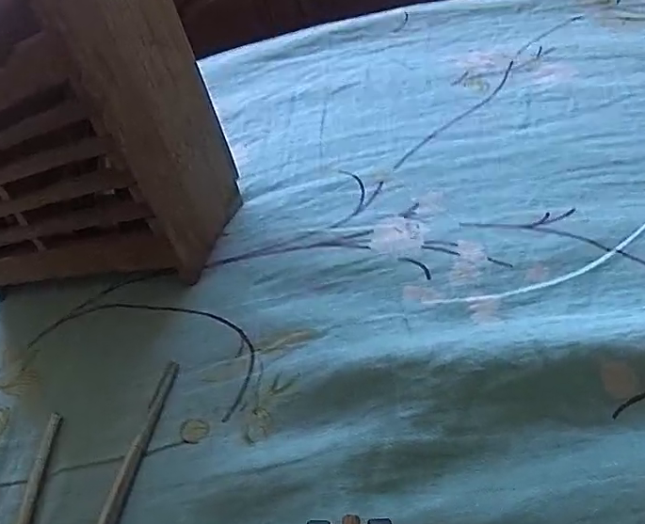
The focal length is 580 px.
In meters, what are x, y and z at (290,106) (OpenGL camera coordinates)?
(-0.018, 0.088, -0.319)

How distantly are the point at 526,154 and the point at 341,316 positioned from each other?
10.8 cm

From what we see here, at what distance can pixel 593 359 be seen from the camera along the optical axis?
0.139 meters

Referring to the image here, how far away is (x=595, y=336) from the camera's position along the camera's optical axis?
144mm

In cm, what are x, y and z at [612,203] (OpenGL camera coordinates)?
(10.2, 2.5, -18.8)

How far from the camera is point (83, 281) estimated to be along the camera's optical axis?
0.246m

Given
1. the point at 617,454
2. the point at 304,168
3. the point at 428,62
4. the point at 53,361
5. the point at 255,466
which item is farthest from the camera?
the point at 428,62

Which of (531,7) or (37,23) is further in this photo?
(531,7)

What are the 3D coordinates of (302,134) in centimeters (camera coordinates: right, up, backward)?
(-1.0, 6.5, -28.8)

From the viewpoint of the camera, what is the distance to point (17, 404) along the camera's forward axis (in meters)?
0.197

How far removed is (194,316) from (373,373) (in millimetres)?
76

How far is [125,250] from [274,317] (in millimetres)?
72

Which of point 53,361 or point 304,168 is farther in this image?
point 304,168

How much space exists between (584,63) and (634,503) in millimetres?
249

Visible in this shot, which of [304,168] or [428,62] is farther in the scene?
[428,62]

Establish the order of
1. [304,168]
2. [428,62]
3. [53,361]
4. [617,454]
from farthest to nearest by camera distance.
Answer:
[428,62] > [304,168] > [53,361] > [617,454]

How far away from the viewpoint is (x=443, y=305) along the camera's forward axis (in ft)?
0.562

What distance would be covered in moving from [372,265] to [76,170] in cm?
11.1

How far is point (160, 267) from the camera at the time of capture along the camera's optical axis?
221mm

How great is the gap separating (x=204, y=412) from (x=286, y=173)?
0.129 metres

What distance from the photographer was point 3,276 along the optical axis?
0.828 ft

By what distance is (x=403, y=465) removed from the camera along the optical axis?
134 millimetres

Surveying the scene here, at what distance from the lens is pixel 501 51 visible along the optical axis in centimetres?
31.3
